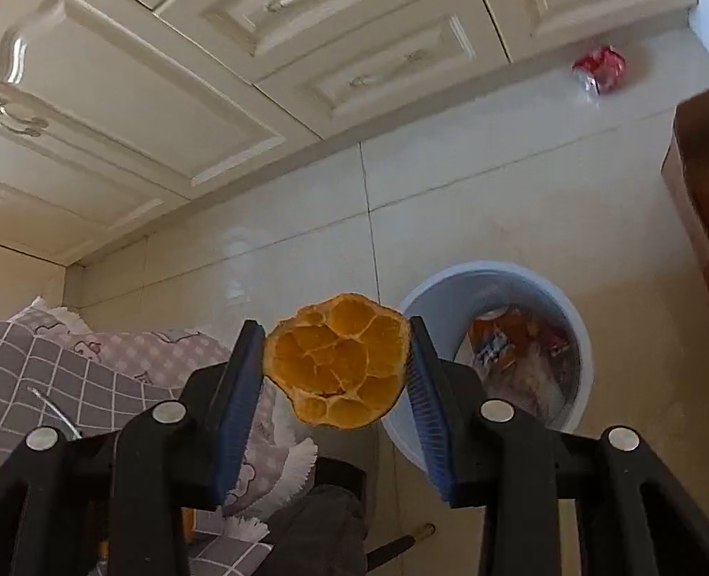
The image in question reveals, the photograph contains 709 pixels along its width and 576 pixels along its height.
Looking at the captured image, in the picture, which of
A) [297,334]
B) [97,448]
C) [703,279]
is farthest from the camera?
[703,279]

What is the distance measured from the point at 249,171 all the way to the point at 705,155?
905 mm

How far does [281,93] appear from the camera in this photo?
0.69 meters

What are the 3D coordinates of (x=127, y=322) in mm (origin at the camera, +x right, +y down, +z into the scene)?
(-716, 131, 1252)

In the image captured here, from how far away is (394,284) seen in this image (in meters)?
0.81

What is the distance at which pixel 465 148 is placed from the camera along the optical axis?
782 millimetres

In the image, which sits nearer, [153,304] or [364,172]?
[364,172]

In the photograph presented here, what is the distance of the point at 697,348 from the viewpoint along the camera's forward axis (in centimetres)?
51.8

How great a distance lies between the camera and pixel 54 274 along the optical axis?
1363 mm

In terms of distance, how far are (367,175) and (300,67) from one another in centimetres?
29.8

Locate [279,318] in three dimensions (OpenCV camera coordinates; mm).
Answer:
(-160, 68, 936)

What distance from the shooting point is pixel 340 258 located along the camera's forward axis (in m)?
0.88

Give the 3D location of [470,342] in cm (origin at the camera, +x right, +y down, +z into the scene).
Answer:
(17.7, 8.6, 64.8)

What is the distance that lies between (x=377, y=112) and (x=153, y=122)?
0.43 m

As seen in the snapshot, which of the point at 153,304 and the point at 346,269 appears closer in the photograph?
the point at 346,269

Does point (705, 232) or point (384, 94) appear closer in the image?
point (705, 232)

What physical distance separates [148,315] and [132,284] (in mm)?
154

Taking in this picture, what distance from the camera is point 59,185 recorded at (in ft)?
2.89

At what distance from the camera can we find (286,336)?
11.2 centimetres

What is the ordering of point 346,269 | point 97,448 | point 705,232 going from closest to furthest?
point 97,448, point 705,232, point 346,269

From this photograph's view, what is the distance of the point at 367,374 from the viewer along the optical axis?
10.9 centimetres

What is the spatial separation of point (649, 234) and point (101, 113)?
3.233 feet

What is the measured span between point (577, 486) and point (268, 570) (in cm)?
31.9
